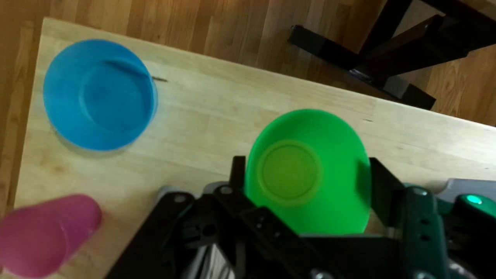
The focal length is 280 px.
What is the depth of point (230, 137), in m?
0.349
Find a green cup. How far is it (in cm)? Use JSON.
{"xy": [307, 178], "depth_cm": 20.4}
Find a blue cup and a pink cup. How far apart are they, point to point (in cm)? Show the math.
Blue cup: at (99, 86), depth ≈ 34.3 cm
Pink cup: at (47, 229), depth ≈ 28.0 cm
Gap in the image plane ≈ 15.4 cm
Depth gap = 34.3 − 28.0 = 6.3 cm
Straight-line distance = √(gap in the image plane² + depth gap²) = √(15.4² + 6.3²) = 16.6 cm
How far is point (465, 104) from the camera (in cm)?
120.6
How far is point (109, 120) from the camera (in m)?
0.348
